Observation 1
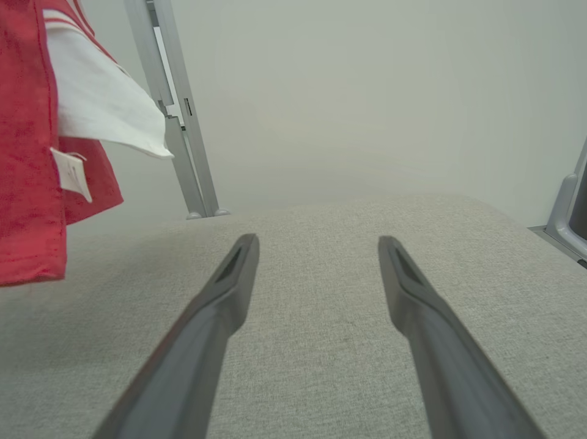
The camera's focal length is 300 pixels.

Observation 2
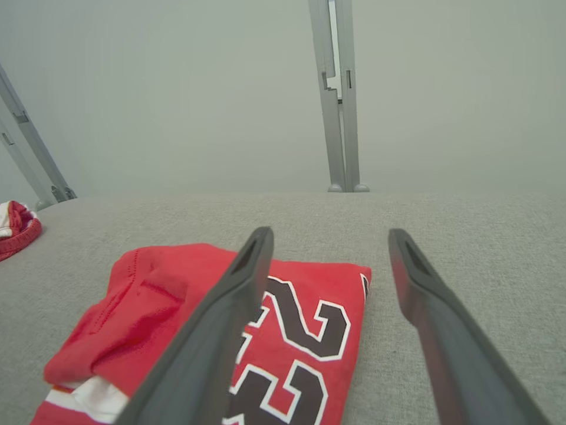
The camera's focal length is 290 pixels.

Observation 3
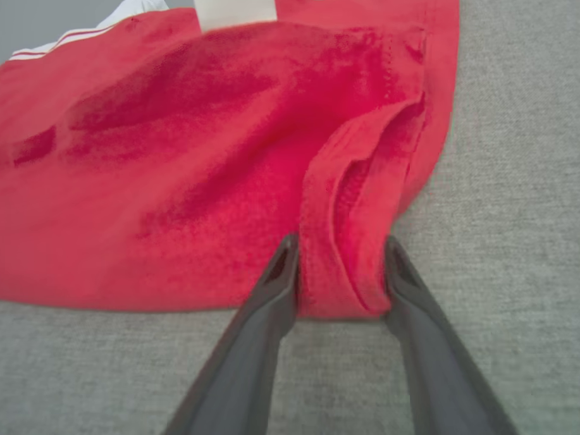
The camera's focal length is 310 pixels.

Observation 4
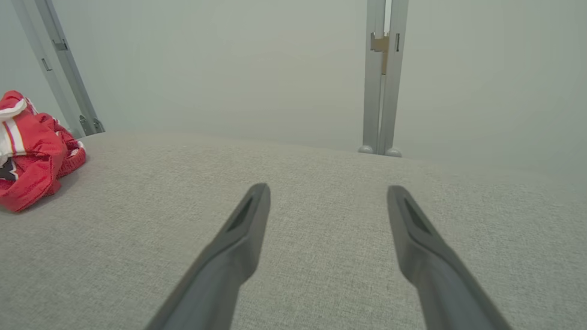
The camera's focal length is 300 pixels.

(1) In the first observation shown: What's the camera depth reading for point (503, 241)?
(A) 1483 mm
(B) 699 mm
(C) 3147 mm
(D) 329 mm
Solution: (D) 329 mm
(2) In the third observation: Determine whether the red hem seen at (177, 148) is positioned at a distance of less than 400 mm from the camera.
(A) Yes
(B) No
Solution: (A) Yes
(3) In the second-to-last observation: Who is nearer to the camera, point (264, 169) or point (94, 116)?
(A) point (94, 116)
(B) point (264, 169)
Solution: (B) point (264, 169)
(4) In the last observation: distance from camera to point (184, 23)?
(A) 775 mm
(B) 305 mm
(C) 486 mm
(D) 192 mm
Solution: (A) 775 mm
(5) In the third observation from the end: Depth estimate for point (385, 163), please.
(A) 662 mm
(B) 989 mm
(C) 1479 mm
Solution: (A) 662 mm
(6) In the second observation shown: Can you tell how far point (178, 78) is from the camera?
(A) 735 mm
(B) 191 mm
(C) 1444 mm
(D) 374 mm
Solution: (A) 735 mm
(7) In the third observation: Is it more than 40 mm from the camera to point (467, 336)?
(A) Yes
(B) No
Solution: (A) Yes
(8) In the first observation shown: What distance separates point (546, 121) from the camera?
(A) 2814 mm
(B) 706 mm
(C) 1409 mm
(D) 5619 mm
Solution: (B) 706 mm
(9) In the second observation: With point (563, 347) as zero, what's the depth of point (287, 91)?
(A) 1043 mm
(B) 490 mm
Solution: (B) 490 mm
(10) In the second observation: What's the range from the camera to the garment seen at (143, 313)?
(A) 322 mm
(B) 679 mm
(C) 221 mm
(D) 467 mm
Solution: (C) 221 mm
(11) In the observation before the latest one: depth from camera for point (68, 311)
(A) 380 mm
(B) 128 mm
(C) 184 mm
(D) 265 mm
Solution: (B) 128 mm
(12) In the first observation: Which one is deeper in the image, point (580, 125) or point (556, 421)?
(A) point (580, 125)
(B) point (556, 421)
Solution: (A) point (580, 125)
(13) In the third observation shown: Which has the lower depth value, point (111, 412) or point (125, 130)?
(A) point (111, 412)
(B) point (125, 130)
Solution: (A) point (111, 412)
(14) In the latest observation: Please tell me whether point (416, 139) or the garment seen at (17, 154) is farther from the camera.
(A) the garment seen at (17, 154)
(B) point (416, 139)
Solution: (B) point (416, 139)
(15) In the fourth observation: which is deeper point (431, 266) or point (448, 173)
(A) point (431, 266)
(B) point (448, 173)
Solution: (B) point (448, 173)
